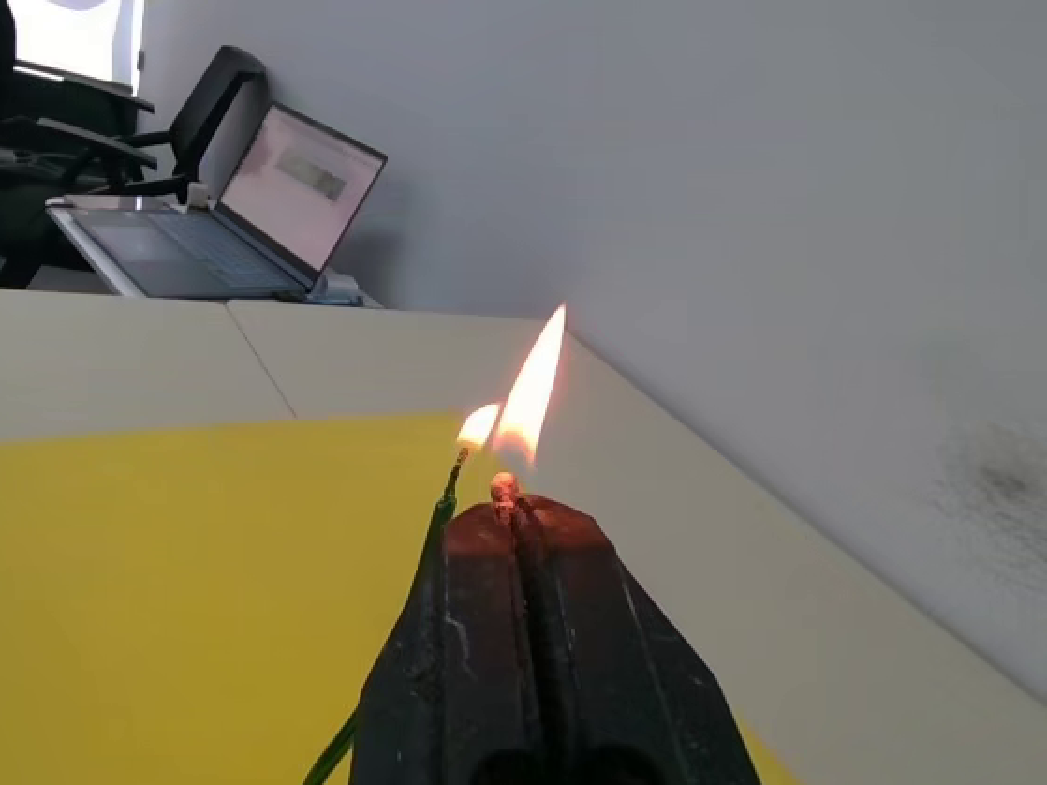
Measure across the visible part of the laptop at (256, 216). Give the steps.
Physical span ≈ 38.2 cm
Edges: (135, 282), (377, 152)
Span in pixels = √((377 − 135)² + (282 − 152)²) = 275 px
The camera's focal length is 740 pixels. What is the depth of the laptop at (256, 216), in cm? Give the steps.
Depth = focal length × physical span / span in pixels = 740 × 38.2 / 275 = 102.8 cm
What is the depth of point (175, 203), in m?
1.280
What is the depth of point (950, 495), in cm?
52.5
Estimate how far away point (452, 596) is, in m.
0.073
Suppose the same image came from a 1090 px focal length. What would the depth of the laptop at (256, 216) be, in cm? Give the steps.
Depth = focal length × physical span / span in pixels = 1090 × 38.2 / 275 = 151.4 cm
